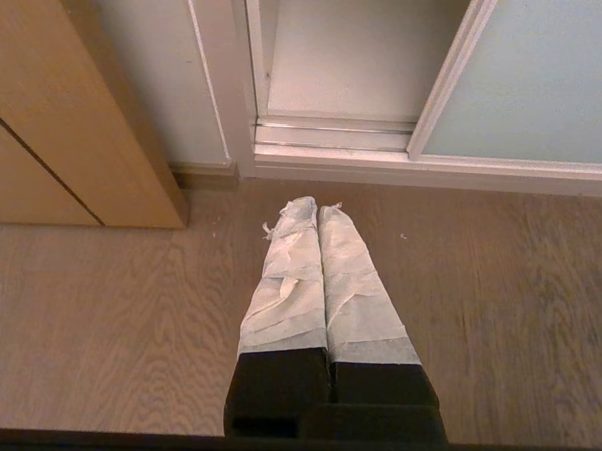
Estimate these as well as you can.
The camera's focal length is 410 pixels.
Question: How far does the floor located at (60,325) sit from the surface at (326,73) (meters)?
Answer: 0.703

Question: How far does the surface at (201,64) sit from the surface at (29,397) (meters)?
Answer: 0.606

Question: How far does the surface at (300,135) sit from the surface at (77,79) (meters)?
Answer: 0.452

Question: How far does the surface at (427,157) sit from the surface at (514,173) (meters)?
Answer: 0.167

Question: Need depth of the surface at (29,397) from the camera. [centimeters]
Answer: 63.9

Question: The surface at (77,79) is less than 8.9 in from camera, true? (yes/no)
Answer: no

